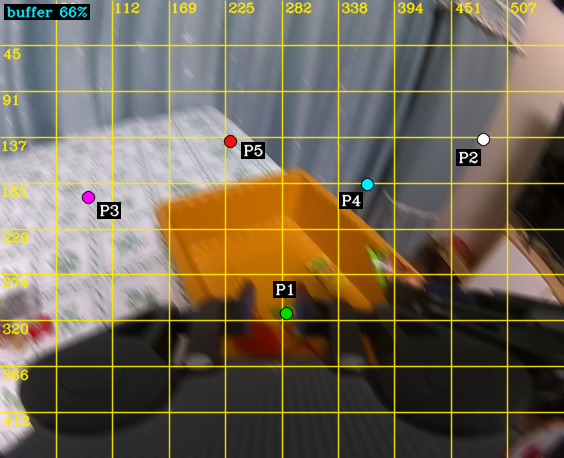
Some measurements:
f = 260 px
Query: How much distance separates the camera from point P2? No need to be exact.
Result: 99 cm
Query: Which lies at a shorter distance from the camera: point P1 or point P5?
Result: point P1
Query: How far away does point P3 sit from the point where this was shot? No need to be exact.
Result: 36 cm
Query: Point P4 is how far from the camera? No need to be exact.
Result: 134 cm
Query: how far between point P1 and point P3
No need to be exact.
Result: 36 cm
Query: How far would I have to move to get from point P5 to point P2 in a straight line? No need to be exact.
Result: 128 cm
